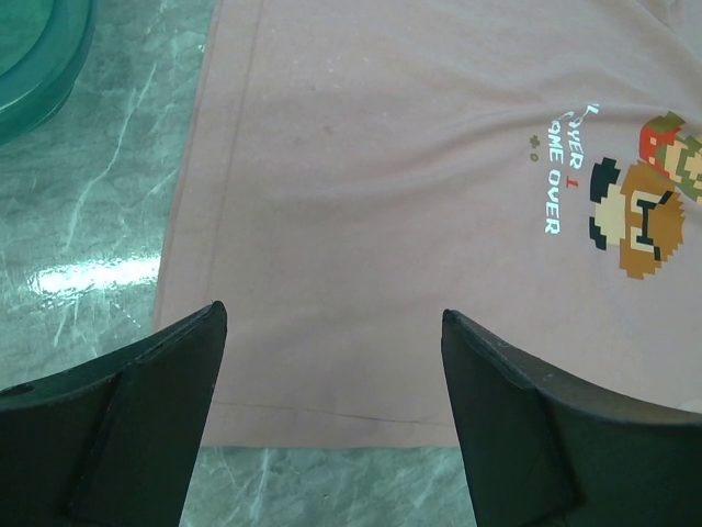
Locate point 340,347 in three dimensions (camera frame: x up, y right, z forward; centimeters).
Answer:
(-5.6, -0.6, 29.6)

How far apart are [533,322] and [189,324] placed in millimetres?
296

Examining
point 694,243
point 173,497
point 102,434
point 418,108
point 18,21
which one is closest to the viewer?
point 102,434

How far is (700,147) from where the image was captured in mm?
420

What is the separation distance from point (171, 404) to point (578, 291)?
0.35m

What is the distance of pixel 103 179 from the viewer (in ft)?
0.86

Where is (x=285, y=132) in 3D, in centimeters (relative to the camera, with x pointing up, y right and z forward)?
(9.4, -4.5, 30.0)

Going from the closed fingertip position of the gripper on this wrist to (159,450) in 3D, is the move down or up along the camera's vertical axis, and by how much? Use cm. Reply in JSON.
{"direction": "down", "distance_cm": 2.6}

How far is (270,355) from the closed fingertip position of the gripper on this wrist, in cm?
14.6

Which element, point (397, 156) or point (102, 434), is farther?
point (397, 156)

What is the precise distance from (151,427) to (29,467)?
0.120ft

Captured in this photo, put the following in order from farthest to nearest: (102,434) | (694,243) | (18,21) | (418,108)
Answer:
(694,243) → (418,108) → (18,21) → (102,434)

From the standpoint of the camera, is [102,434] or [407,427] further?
[407,427]

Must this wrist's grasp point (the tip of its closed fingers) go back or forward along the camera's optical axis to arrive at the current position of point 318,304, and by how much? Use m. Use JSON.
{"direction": "forward", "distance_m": 0.145}

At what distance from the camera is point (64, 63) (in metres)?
0.19

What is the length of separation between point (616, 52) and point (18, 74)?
0.47m

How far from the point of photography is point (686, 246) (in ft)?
1.32

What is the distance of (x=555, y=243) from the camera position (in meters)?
0.36

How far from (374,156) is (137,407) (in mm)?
261

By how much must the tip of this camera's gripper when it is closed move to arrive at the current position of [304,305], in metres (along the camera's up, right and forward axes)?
(-0.009, -0.025, 0.142)

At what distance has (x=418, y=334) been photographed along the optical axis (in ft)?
1.03

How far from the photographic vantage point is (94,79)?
0.27 m

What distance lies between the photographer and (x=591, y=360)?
0.36 metres

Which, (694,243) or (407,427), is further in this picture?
(694,243)

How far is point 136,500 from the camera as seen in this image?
0.09m

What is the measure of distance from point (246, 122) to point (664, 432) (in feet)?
0.96

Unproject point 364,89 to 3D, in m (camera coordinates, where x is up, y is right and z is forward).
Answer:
(0.133, 0.011, 0.321)
